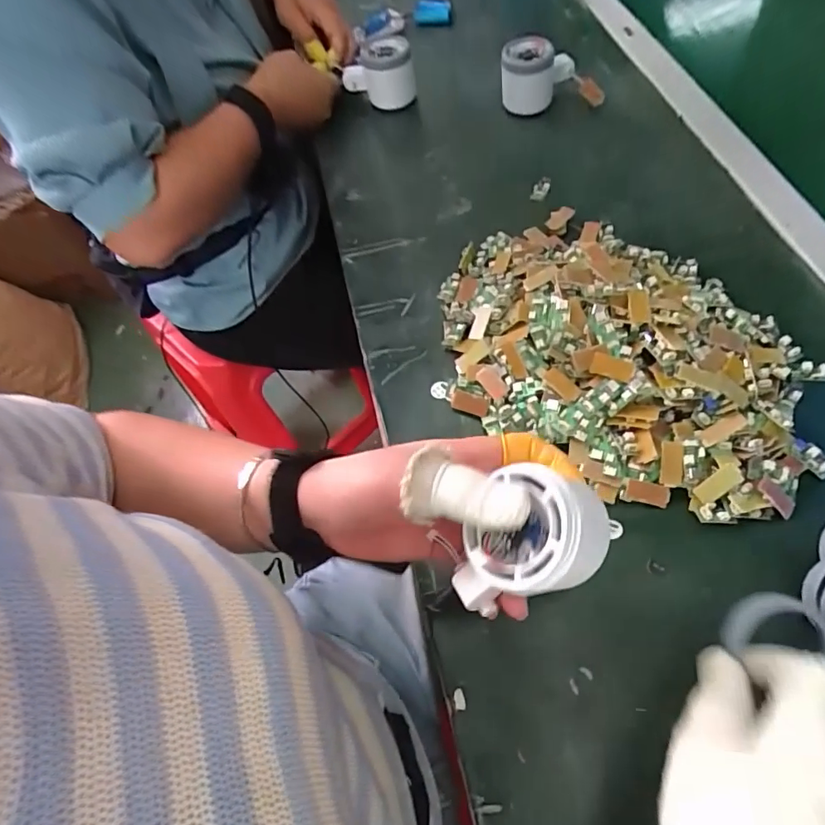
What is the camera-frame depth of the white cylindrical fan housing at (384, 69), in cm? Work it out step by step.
Opposite edges: (385, 37), (385, 112)
Actual span across the view ≈ 8.8 cm
Apparent span = 112 - 37 = 75 px
Focal length ≈ 510 px
Distance = focal length × actual span / apparent span = 510 × 8.8 / 75 = 59.8 cm
